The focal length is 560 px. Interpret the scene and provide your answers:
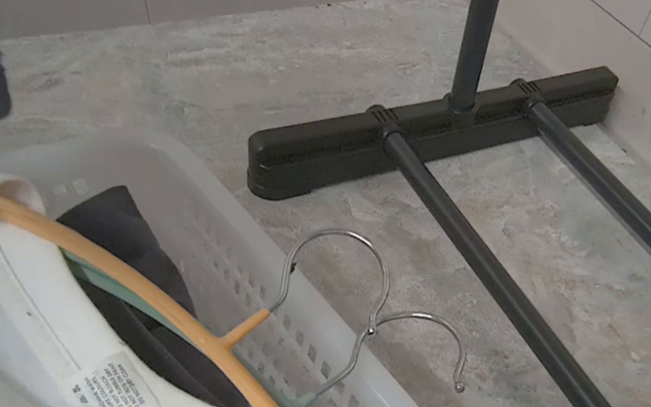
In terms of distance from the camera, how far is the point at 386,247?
44.7cm

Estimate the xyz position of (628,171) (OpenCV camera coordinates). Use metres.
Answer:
(0.307, -0.031, 0.547)

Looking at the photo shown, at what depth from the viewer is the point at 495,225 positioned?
0.475 metres

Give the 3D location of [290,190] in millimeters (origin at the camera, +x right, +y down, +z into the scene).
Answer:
(-25, -5, 478)

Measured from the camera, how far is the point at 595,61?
0.598 m

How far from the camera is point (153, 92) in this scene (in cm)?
57.8

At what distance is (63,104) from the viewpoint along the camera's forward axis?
554 millimetres

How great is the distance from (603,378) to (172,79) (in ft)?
1.518

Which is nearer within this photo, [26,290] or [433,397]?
[26,290]

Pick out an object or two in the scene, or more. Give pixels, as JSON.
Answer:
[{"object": "orange hanger", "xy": [160, 302]}]

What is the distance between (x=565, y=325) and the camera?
39.5 cm

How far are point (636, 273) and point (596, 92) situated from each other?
20.1 centimetres

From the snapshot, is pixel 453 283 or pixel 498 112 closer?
pixel 453 283

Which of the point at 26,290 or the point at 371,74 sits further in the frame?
the point at 371,74

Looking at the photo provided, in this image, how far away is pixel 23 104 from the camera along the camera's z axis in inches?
21.64

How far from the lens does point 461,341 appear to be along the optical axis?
37.4 cm

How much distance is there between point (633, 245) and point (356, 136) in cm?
25.9

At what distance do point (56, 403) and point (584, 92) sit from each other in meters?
0.531
